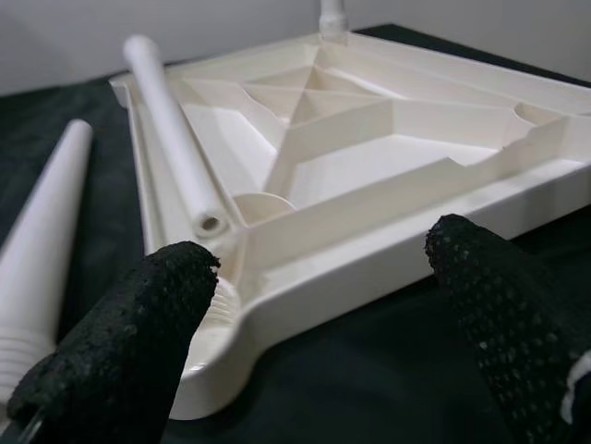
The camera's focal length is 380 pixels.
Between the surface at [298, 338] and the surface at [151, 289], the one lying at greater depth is the surface at [298, 338].
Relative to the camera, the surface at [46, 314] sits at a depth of 17 cm.
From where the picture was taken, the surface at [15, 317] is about 15 cm away.
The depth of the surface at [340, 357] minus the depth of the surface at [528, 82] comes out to -11 cm.
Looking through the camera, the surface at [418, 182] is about 19 cm away.
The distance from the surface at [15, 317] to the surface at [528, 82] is 33 cm.
